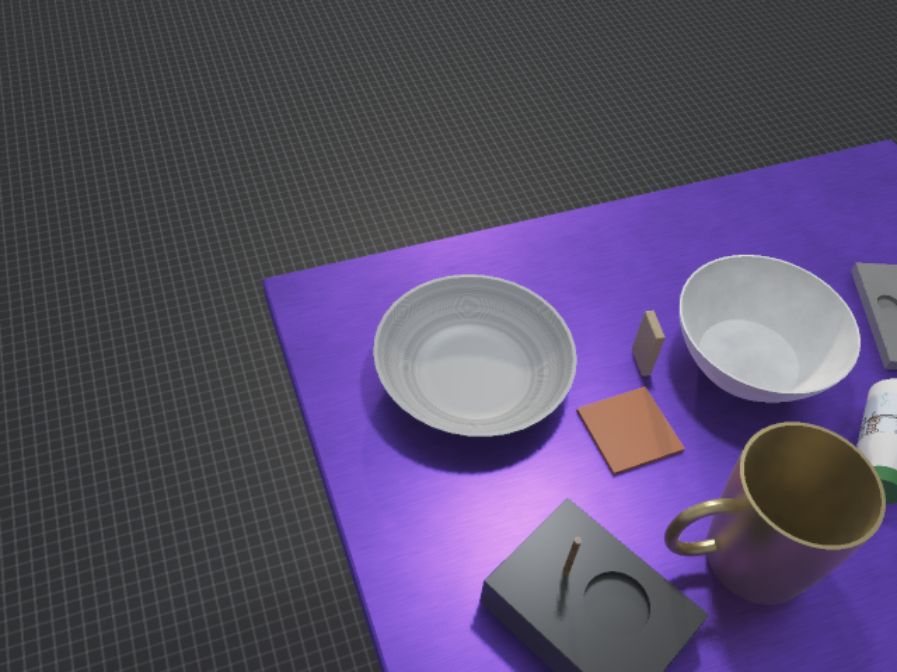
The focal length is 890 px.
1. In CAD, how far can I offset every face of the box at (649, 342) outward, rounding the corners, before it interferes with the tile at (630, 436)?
Around 14 millimeters
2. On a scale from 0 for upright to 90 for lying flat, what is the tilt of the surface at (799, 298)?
Around 28 degrees
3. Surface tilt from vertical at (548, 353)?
Around 50 degrees
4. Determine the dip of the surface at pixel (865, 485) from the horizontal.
Around 89 degrees
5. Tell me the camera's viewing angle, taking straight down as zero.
Around 38 degrees
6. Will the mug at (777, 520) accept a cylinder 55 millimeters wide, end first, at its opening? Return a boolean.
True
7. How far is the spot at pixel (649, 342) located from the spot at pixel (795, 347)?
Around 144 millimeters
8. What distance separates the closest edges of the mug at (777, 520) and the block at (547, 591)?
Around 18 millimeters
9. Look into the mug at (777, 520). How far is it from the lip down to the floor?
Around 104 millimeters
